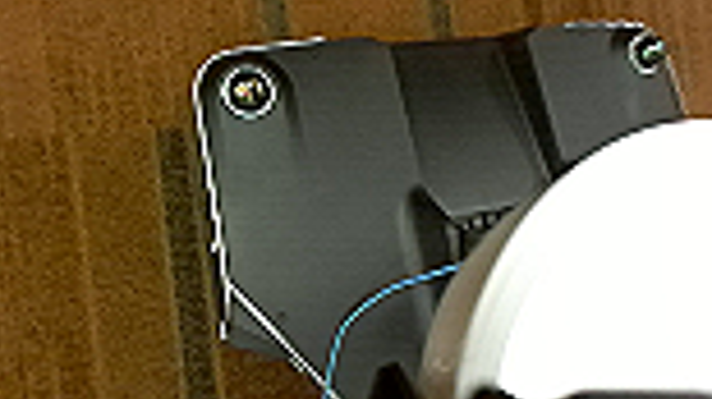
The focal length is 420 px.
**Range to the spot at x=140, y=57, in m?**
0.670 metres

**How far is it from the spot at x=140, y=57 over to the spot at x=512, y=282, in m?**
0.725 metres

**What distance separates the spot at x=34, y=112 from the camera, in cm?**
62.8 centimetres

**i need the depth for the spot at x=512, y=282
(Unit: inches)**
4.6 inches

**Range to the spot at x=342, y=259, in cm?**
44.1 centimetres

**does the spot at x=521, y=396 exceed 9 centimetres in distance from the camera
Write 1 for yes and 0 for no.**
1

